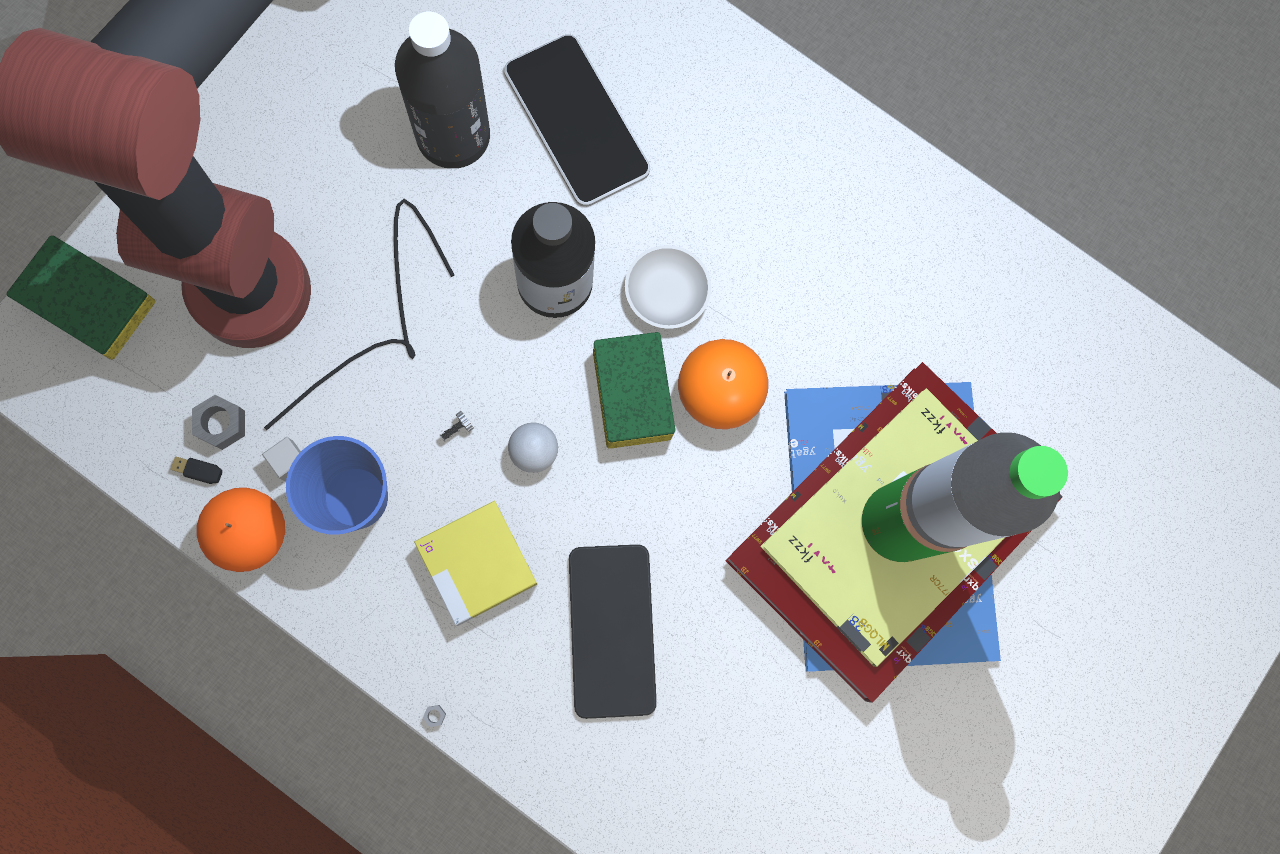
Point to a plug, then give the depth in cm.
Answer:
(197,470), 96.9 cm

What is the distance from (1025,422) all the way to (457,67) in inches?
22.75

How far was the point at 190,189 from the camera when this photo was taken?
758mm

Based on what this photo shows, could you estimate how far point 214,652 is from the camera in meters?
1.838

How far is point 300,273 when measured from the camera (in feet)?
3.222

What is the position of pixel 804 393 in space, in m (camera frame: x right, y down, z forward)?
(0.145, -0.030, 1.013)

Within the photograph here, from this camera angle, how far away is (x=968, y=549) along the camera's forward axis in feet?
3.144

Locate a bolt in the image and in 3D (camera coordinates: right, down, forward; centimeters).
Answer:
(457,426), at (-15.7, 0.0, 98.7)

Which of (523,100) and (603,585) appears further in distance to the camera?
(523,100)

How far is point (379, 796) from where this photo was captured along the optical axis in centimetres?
181.3

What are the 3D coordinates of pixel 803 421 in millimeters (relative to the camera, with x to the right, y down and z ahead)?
(144, -5, 1008)

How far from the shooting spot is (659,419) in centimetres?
97.2

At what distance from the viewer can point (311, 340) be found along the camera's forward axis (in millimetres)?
1006

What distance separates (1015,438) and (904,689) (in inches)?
13.41

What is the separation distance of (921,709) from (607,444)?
0.351 m

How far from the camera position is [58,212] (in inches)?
76.94

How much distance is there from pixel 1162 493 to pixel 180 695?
1.483 metres

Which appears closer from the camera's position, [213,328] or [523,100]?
[213,328]

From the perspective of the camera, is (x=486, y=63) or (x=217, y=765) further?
(x=217, y=765)
